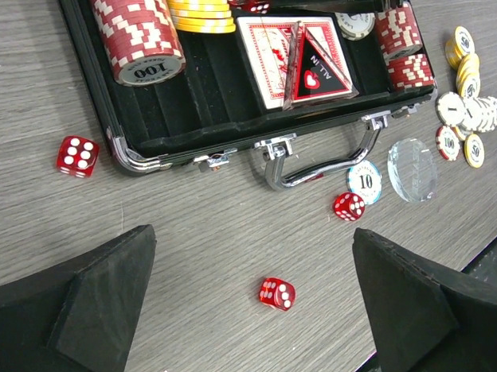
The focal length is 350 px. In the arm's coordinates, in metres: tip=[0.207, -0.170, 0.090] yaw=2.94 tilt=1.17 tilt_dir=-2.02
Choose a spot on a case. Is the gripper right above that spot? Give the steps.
Case: pixel (178, 122)
Going straight down, the gripper lands at: (190, 246)
Error right in the image ~ -0.016 m
Error up in the image ~ 0.074 m
Image right, in the arm's axes = (cos(yaw), sin(yaw)) = (cos(2.94), sin(2.94)) = (-0.980, 0.200)
Image up, in the arm's axes = (-sin(yaw), cos(yaw)) = (-0.200, -0.980)
Move = error right * image right + error up * image up = -0.016 * (-0.980, 0.200) + 0.074 * (-0.200, -0.980) = (0.001, -0.076) m
New position = tip + move = (0.207, -0.170) + (0.001, -0.076) = (0.208, -0.246) m
Distance to move = sqrt(0.001**2 + (-0.076)**2) = 0.076 m
Lined up (within 0.02 m)? 0.076 >= 0.02, so no
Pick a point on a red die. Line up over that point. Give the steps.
Red die: pixel (79, 150)
Going straight down, the gripper lands at: (190, 246)
Error right in the image ~ -0.068 m
Error up in the image ~ 0.045 m
Image right, in the arm's axes = (cos(yaw), sin(yaw)) = (cos(2.94), sin(2.94)) = (-0.980, 0.200)
Image up, in the arm's axes = (-sin(yaw), cos(yaw)) = (-0.200, -0.980)
Move = error right * image right + error up * image up = -0.068 * (-0.980, 0.200) + 0.045 * (-0.200, -0.980) = (0.058, -0.058) m
New position = tip + move = (0.207, -0.170) + (0.058, -0.058) = (0.265, -0.228) m
Distance to move = sqrt(0.058**2 + (-0.058)**2) = 0.082 m
Lined up before the move (within 0.02 m)? 0.082 >= 0.02, so no
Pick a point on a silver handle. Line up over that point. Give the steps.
Silver handle: pixel (276, 146)
Going straight down, the gripper lands at: (190, 246)
Error right in the image ~ 0.043 m
Error up in the image ~ 0.063 m
Image right, in the arm's axes = (cos(yaw), sin(yaw)) = (cos(2.94), sin(2.94)) = (-0.980, 0.200)
Image up, in the arm's axes = (-sin(yaw), cos(yaw)) = (-0.200, -0.980)
Move = error right * image right + error up * image up = 0.043 * (-0.980, 0.200) + 0.063 * (-0.200, -0.980) = (-0.055, -0.053) m
New position = tip + move = (0.207, -0.170) + (-0.055, -0.053) = (0.152, -0.223) m
Distance to move = sqrt((-0.055)**2 + (-0.053)**2) = 0.076 m
Lined up before the move (within 0.02 m)? 0.076 >= 0.02, so no
